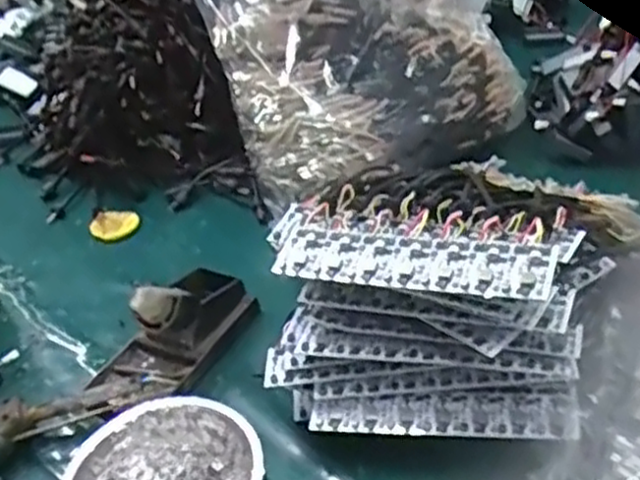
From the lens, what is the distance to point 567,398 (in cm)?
48.1

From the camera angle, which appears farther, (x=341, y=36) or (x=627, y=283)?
(x=341, y=36)

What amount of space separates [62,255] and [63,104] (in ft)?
0.574

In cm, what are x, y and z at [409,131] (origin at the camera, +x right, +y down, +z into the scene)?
(8.8, -10.7, 73.6)

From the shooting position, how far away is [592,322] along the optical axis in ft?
1.706

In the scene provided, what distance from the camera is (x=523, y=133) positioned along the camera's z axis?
825 millimetres

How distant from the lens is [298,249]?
1.610ft

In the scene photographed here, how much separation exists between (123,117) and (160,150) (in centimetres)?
5.2

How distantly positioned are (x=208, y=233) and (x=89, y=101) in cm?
18.8

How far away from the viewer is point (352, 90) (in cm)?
72.5

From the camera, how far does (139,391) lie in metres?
0.566

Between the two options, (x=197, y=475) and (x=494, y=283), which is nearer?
(x=494, y=283)

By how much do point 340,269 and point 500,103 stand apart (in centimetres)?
38.9

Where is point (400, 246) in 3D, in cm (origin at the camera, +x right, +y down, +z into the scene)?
(5.1, 0.4, 46.7)

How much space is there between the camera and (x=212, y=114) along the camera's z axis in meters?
0.799

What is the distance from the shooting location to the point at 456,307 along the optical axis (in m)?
0.454

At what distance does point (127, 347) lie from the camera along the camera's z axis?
0.620m

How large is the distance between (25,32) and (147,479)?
796 mm

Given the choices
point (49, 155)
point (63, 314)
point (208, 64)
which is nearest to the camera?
point (63, 314)

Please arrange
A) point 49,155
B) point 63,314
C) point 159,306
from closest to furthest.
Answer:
point 159,306, point 63,314, point 49,155

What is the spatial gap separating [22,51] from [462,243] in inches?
33.56

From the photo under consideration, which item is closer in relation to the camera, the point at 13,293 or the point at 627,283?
the point at 627,283

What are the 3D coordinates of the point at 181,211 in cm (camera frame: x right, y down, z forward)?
(-14.3, -2.9, 78.3)
